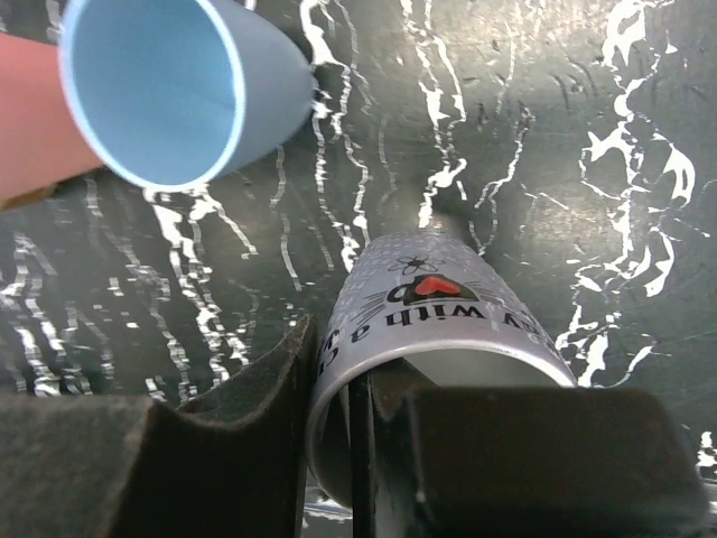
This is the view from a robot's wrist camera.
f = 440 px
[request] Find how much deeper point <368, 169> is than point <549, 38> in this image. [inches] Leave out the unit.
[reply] 1.9
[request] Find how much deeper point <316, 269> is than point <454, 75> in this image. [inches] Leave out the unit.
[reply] 2.6
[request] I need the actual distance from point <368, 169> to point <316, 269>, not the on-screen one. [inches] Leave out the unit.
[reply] 3.0
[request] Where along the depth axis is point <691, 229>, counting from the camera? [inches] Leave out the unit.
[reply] 8.8
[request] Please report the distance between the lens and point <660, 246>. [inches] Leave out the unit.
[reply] 9.1
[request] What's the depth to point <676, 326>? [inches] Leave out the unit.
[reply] 9.6
